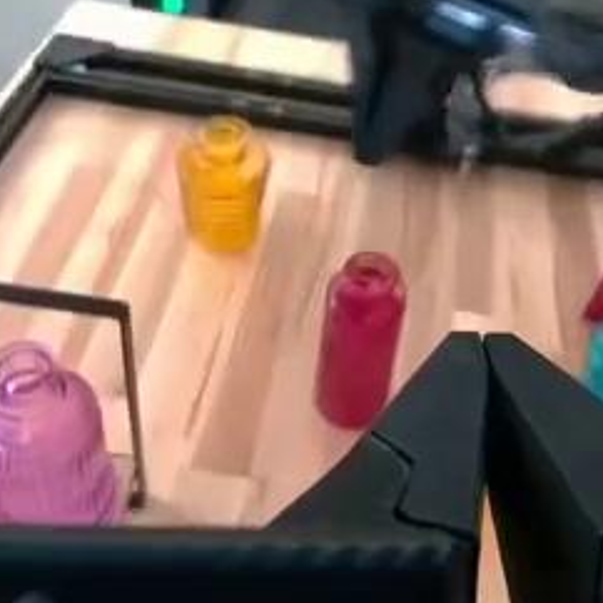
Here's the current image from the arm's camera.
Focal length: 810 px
Q: If the robot visits the yellow vase @ (225, 160) first and then the red vase @ (365, 317), which way does it travel between them, right or left?
A: Right.
Q: If you removed whichever of the shelved pink vase @ (38, 442) or the red vase @ (365, 317) is further left in the image, which would remain?
A: The red vase.
Q: With the camera turned upside down around its lens axis, which side of the yellow vase @ (225, 160) would the shelved pink vase @ (38, 442) be on, right or left?
A: Right.
